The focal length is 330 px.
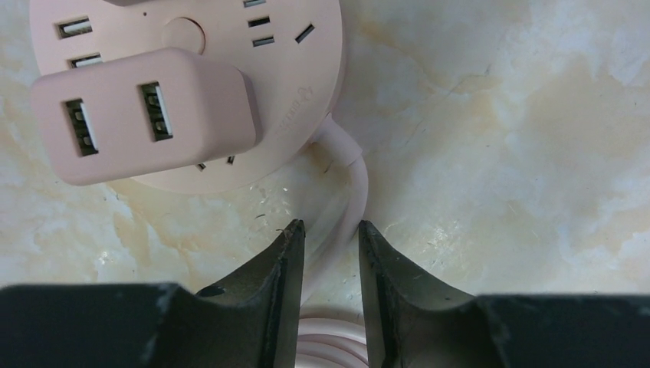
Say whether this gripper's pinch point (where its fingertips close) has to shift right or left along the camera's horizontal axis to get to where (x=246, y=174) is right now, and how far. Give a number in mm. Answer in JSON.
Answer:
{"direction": "left", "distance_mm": 30}

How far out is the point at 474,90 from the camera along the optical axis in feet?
0.45

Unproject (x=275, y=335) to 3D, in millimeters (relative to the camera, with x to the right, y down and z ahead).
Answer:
(-11, 30, 66)

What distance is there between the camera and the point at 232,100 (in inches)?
3.43

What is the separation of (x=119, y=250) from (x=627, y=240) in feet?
0.78

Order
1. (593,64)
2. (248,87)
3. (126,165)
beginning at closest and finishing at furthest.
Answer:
(126,165) < (248,87) < (593,64)

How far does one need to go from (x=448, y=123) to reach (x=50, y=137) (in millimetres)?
133

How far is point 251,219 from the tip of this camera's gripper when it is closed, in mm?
37

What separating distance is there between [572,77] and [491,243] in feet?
0.25

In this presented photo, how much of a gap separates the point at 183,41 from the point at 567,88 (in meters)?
0.15

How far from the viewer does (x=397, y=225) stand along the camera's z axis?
0.496ft

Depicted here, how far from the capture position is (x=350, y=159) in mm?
137

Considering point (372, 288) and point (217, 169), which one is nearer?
point (372, 288)

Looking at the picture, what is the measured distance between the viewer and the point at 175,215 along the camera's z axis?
0.16m

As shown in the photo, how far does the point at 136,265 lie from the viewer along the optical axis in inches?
6.40

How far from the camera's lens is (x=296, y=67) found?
0.363 ft

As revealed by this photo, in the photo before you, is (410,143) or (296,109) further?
(410,143)

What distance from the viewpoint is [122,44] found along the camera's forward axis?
4.42 inches

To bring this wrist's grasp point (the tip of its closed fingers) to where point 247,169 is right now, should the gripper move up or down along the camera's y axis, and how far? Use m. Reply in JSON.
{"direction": "up", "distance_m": 0.024}

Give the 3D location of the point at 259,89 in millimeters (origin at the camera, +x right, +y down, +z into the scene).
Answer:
(-24, -32, 112)

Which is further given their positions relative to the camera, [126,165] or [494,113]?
[494,113]

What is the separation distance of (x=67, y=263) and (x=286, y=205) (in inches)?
4.58

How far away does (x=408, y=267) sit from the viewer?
0.09 meters

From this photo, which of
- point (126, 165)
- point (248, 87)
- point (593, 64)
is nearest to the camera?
point (126, 165)

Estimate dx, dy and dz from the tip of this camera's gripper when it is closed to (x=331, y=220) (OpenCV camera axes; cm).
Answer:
(0.1, -0.3, 0.3)

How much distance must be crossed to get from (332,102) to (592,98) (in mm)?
109

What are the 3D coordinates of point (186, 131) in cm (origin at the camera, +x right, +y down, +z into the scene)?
(-3.1, -1.1, 7.2)
